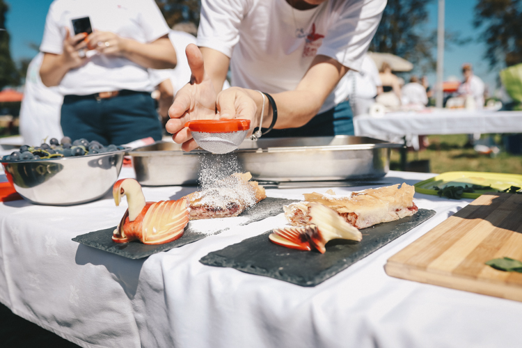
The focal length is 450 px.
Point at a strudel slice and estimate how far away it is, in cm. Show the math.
Location: (359, 205)
Endpoints: (285, 211), (413, 202)
Apparent span = √((413 - 285)² + (211 - 202)²) = 128 px
Real span ≈ 19.3 cm
Distance = focal length × real span / apparent span = 450 × 19.3 / 128 = 67.9 cm
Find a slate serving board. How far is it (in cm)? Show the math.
Location: (308, 261)
Endpoints: (200, 261), (433, 213)
Apparent span = √((433 - 200)² + (261 - 213)²) = 238 px
Real span ≈ 30.4 cm
Distance = focal length × real span / apparent span = 450 × 30.4 / 238 = 57.5 cm
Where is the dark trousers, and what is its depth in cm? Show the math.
Location: (111, 117)
Endpoints: (61, 117), (158, 118)
Apparent span = √((158 - 61)² + (118 - 117)²) = 97 px
Real span ≈ 30.7 cm
Distance = focal length × real span / apparent span = 450 × 30.7 / 97 = 142.4 cm
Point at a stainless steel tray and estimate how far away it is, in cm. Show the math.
Location: (271, 161)
Endpoints: (133, 163), (400, 146)
Apparent span = √((400 - 133)² + (163 - 146)²) = 268 px
Real span ≈ 56.0 cm
Distance = focal length × real span / apparent span = 450 × 56.0 / 268 = 94.0 cm
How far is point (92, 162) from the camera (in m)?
0.851
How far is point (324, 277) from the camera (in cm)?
53.0
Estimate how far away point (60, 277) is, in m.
0.714
